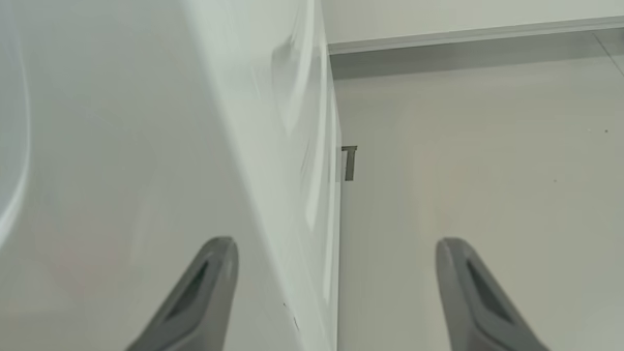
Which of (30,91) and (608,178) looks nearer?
(30,91)

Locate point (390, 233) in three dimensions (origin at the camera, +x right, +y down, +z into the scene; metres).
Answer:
(0.093, 0.069, 0.600)

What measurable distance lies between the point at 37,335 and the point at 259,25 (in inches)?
9.70

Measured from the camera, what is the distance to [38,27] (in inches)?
7.55

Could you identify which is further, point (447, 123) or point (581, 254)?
point (447, 123)

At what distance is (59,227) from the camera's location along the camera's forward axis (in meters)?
0.262

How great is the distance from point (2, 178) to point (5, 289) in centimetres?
7.9

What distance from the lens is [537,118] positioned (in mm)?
737

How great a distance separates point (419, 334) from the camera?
0.488m

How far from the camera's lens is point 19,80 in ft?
0.707

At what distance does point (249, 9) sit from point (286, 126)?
8.7 centimetres

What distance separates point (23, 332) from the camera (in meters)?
0.329

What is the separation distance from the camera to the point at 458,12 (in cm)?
80.4

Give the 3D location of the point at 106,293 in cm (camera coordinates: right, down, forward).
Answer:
(-12.1, 7.0, 29.6)

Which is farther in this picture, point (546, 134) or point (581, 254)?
point (546, 134)

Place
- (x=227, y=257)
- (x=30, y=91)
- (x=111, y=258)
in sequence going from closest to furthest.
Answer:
1. (x=227, y=257)
2. (x=30, y=91)
3. (x=111, y=258)

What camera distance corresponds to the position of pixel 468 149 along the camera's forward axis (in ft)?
2.303

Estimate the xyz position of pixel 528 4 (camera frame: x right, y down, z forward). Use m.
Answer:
(0.330, -0.259, 0.785)

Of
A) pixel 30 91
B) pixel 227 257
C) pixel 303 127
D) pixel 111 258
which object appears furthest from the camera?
pixel 303 127

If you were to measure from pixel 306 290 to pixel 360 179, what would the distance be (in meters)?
0.355

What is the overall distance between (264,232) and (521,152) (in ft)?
1.718

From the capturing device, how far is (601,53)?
2.785ft

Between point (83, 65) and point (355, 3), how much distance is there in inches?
25.97
